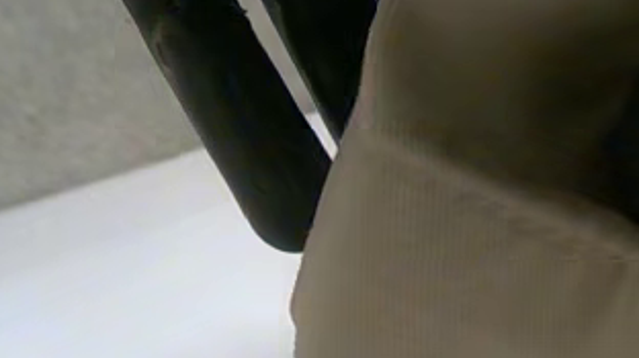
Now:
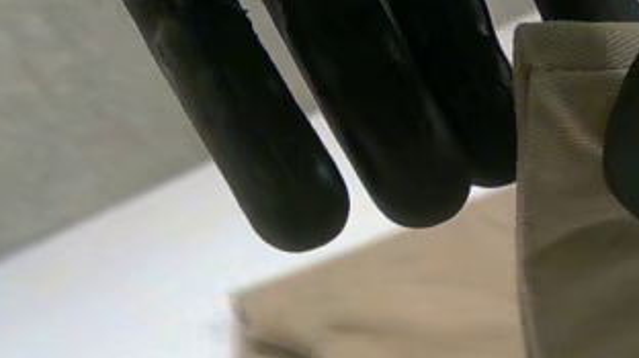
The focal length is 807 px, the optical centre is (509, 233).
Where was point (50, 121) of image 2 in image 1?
[67, 29]
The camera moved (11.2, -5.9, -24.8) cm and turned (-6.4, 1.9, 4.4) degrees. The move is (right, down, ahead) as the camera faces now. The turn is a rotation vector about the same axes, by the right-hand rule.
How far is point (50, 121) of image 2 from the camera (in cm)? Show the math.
Same point in image 1: (67, 29)
Lens distortion: small
Without the rotation = (67, 29) rotated by (6.4, -1.9, -4.4) degrees = (-3, -37)
Disparity in y = -37 − 121 = -158 px
Pixels from centre = -37 − 233 = -270 px
Depth = (focal length × move down − pixels from centre × move ahead) ÷ disparity = (807 × (-5.9) − (-270) × (-24.8)) ÷ (-158) = (-4761.3 − 6696) ÷ (-158) = -11457.3 ÷ (-158) = 72.5 cm
